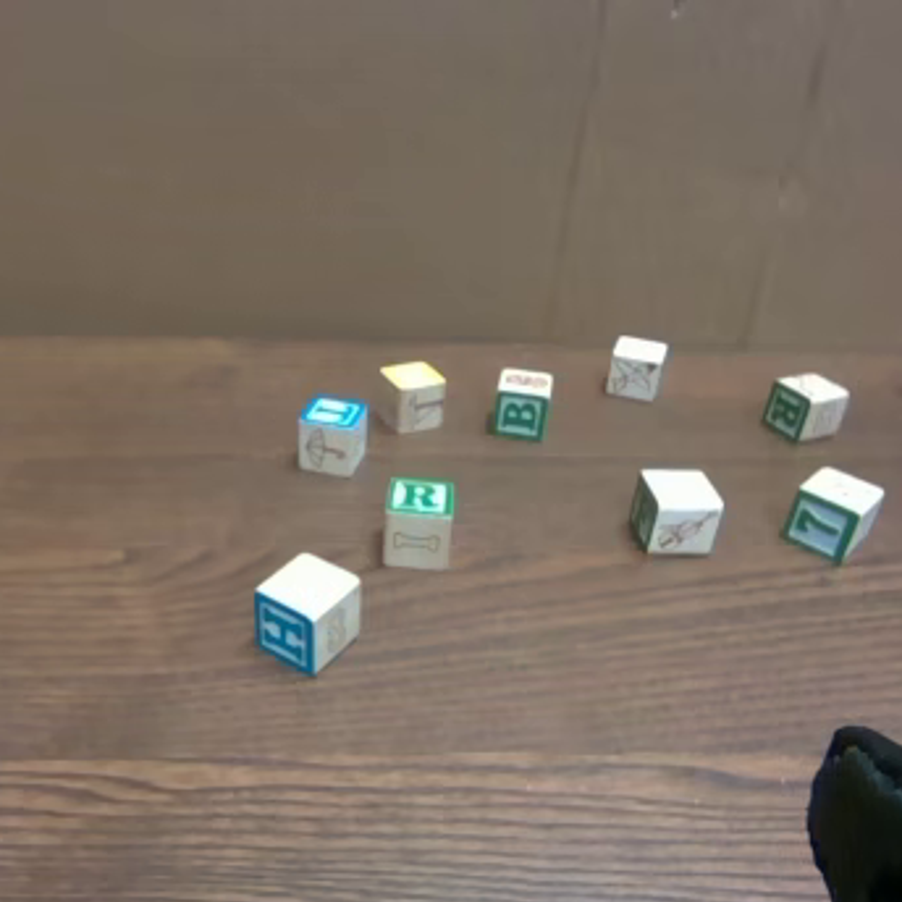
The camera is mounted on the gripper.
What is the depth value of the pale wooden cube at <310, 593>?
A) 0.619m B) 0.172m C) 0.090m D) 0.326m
D)

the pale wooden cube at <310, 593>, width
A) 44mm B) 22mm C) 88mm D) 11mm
A)

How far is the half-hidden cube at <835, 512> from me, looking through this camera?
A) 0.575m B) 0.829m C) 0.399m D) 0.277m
C)

